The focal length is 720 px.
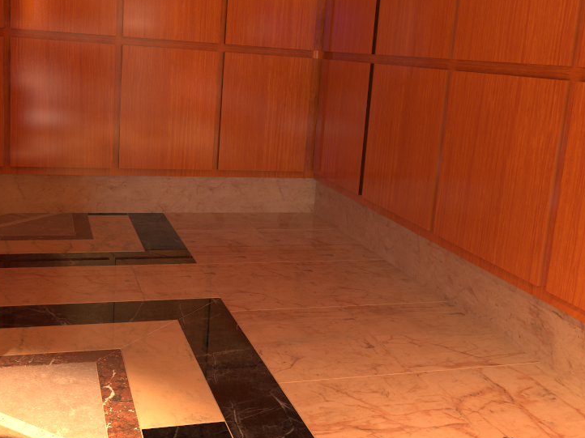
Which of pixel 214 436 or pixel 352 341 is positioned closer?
pixel 214 436

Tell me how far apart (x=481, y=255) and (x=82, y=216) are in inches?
97.4

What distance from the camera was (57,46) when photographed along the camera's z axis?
13.5 ft

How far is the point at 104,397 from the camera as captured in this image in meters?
2.20

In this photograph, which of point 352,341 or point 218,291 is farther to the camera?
point 218,291

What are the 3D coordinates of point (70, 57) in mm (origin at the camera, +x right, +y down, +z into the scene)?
(-1302, -947, 4152)

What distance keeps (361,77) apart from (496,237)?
1529mm

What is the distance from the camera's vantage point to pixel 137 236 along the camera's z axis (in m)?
4.00

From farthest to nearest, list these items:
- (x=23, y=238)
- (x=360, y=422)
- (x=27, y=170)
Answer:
1. (x=27, y=170)
2. (x=23, y=238)
3. (x=360, y=422)

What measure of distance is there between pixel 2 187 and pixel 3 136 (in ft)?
1.02

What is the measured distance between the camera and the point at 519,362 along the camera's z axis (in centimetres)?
272

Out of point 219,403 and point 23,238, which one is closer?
point 219,403

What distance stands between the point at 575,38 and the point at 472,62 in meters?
0.63

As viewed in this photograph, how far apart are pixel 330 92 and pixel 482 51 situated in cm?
165

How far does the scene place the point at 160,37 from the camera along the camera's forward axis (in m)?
4.29

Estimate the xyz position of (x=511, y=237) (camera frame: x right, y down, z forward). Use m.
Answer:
(0.85, 0.07, 2.81)

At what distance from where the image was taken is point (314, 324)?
2929 millimetres

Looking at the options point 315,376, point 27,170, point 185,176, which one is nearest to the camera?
point 315,376

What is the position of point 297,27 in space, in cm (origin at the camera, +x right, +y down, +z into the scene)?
(3, -123, 455)

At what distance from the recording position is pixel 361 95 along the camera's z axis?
408cm

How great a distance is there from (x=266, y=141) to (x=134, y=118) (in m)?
0.86

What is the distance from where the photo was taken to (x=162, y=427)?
206 cm

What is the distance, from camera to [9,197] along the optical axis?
4277 mm
